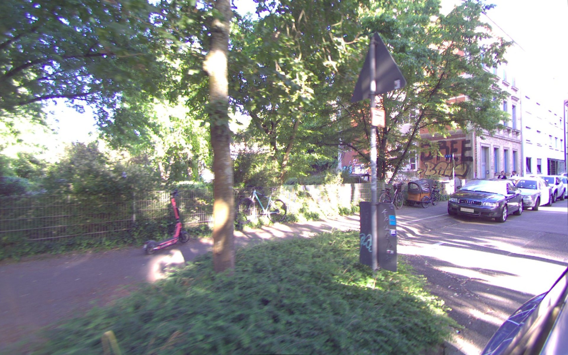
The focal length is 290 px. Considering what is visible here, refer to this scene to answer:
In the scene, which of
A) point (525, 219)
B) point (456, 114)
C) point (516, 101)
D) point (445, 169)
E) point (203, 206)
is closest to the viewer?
point (203, 206)

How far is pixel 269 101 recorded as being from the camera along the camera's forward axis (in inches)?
162

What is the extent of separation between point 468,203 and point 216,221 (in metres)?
8.64

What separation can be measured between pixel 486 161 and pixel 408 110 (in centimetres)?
698

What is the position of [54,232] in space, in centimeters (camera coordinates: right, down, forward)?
(-451, 112, 588)

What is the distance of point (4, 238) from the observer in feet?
17.5

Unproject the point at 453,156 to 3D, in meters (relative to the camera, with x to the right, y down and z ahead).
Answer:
(11.78, -1.15, 20.00)

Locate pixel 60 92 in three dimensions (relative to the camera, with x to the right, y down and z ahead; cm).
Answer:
(-993, -357, 1327)

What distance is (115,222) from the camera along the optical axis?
22.4 feet

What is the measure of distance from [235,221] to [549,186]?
14.7 m

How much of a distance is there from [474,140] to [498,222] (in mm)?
11033

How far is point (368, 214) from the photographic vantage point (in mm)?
10875

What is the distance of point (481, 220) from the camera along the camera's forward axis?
34.3 feet

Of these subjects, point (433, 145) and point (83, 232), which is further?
point (433, 145)

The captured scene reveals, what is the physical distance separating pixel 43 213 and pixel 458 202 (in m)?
12.0

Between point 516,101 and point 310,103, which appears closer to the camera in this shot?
point 310,103

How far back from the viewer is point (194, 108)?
14939 mm

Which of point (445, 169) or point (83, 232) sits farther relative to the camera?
point (445, 169)

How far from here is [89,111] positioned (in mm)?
14370

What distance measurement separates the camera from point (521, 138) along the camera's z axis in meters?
24.6

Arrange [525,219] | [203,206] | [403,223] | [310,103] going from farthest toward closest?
[525,219]
[403,223]
[203,206]
[310,103]

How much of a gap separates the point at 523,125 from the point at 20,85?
3367cm

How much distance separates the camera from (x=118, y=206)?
6.54m
